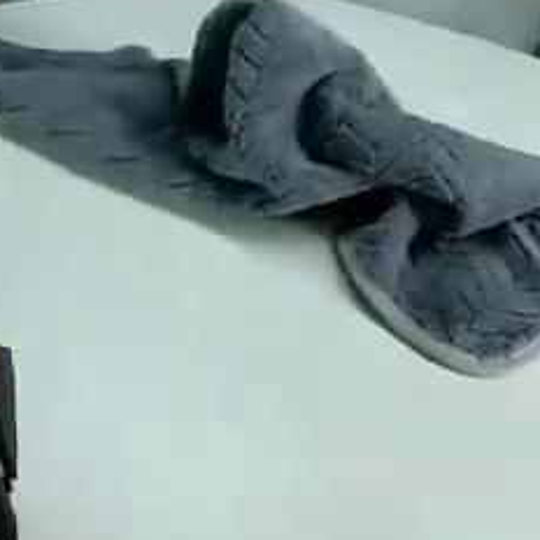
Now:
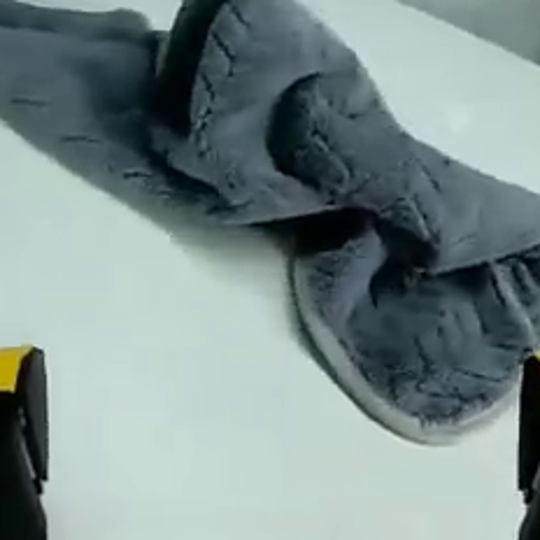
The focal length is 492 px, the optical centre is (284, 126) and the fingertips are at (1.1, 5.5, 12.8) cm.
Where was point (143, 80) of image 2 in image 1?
[169, 102]
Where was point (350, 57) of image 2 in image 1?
[357, 56]
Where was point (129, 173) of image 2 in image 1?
[175, 184]
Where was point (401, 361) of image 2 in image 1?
[450, 308]
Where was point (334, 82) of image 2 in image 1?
[348, 79]
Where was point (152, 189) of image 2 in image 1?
[198, 195]
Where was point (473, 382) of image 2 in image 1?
[516, 320]
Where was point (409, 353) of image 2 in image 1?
[455, 303]
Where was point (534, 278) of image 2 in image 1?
out of view
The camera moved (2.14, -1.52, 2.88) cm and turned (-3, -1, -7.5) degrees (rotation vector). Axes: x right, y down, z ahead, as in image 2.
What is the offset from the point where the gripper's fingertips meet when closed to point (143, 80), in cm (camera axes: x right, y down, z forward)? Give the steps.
In image 1: (169, 102)
Lens distortion: small
Without the rotation = (169, 102) rotated by (3, 1, 7.5) degrees = (183, 62)
Disparity in x = 183 - 143 = 40 px
Pixels from centre = 183 - 284 = -101 px
Depth = (focal length · move right - pixels from centre · move ahead) / disparity = (492 · 2.14 - (-101) · 2.88) / 40 = (1052.88 - (-290.88)) / 40 = 1343.76 / 40 = 33.6 cm
Right of the camera ≈ -10.0 cm
Down from the camera ≈ -3.2 cm
Offset = (right, down, depth) - fingertips = (-10.0, -3.2, 33.6) - (1.1, 5.5, 12.8) = (-11.1, -8.7, 20.8) cm
Between the fingers? no
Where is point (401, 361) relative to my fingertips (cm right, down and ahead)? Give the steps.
In image 1: (450, 308)
Lens distortion: too large to triangulate
Depth ≈ 19.5 cm
Right of the camera ≈ 5.1 cm
Down from the camera ≈ 10.4 cm
Offset = (right, down, depth) - fingertips = (5.1, 10.4, 19.5) - (1.1, 5.5, 12.8) = (4.0, 4.9, 6.7) cm
Between the fingers? no
